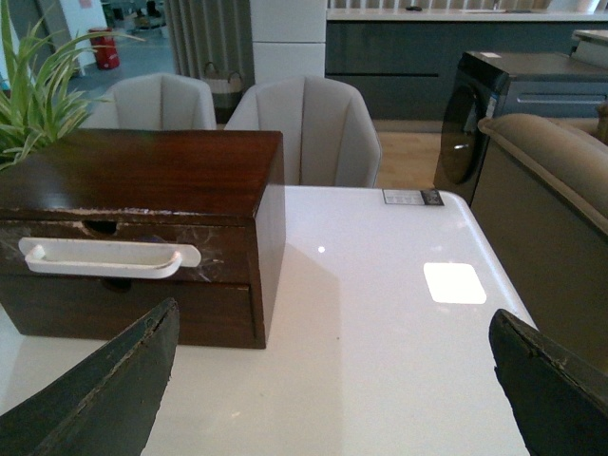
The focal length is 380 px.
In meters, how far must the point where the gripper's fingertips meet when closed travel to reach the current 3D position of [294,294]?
0.510

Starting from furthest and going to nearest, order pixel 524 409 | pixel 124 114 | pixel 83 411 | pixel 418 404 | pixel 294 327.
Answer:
pixel 124 114, pixel 294 327, pixel 418 404, pixel 524 409, pixel 83 411

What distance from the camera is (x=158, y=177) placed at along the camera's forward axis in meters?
0.449

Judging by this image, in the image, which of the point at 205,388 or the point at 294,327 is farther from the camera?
the point at 294,327

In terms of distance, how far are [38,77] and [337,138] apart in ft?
2.537

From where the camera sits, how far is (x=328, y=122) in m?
1.170

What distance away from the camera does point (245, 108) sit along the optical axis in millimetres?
1121

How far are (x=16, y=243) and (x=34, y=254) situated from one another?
0.113ft

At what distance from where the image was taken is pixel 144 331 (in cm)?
8.4

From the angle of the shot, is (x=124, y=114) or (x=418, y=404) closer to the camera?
(x=418, y=404)

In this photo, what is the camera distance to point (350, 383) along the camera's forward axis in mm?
471

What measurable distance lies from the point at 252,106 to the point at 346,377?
0.884 m

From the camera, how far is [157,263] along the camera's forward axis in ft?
1.374

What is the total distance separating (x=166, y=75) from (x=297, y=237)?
800 mm

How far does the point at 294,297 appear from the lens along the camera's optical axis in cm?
59.8

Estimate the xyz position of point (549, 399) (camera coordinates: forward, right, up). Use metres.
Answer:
(0.078, 0.051, -0.035)

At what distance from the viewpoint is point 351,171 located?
1157 millimetres

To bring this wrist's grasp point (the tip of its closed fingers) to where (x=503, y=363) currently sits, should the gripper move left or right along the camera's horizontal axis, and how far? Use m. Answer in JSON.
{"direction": "right", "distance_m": 0.042}

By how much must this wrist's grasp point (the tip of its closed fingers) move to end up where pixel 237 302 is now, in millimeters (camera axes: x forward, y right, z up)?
(345, -87, -60)

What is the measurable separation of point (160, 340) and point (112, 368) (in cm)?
1.5

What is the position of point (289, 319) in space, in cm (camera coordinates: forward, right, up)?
(55.6, -2.2, -12.8)

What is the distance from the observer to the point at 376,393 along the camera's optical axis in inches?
18.18

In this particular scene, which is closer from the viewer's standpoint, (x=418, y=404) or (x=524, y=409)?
(x=524, y=409)

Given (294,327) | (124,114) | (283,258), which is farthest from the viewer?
(124,114)

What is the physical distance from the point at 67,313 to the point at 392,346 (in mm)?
428

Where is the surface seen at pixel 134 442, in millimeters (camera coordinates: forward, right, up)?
(81, -37, -45)

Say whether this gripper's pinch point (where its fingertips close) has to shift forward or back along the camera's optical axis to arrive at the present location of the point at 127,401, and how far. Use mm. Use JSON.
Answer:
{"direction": "back", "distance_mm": 24}
